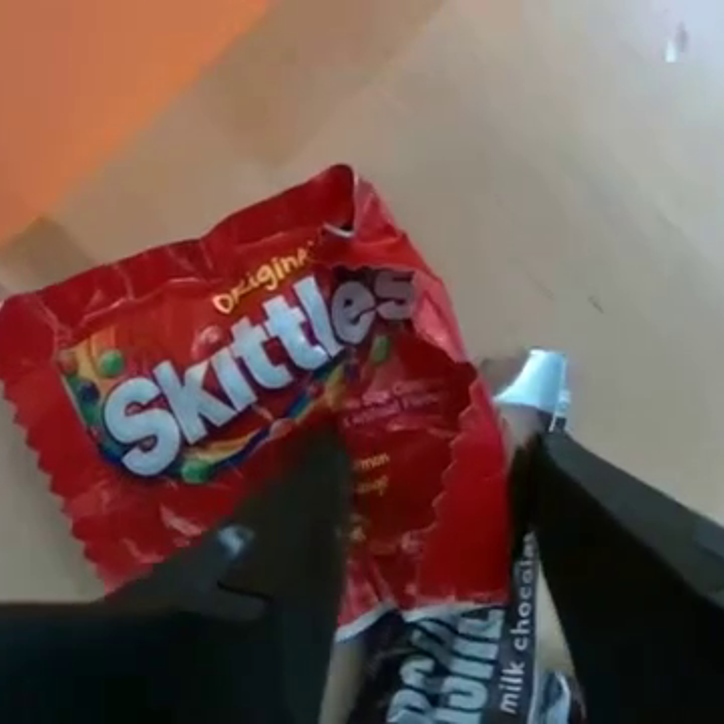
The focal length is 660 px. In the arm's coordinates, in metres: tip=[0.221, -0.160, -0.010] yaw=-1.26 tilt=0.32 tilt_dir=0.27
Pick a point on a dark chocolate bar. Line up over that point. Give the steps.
Dark chocolate bar: at (455, 648)
Spot straight below the gripper: (453, 468)
Error right in the picture ≈ -0.001 m
Error up in the picture ≈ -0.027 m
Picture right, in the arm's axes = (cos(yaw), sin(yaw)) = (cos(-1.26), sin(-1.26)) = (0.306, -0.952)
Picture up, in the arm's axes = (-sin(yaw), cos(yaw)) = (0.952, 0.306)
Move = error right × picture right + error up × picture up = -0.001 × (0.306, -0.952) + (-0.027) × (0.952, 0.306) = (-0.026, -0.007) m
Goal = tip + move = (0.221, -0.160) + (-0.026, -0.007) = (0.195, -0.167) m
Length of the move = √((-0.026)² + (-0.007)²) = 0.027 m
Lined up already (within 0.02 m)? 0.027 ≥ 0.02, so no
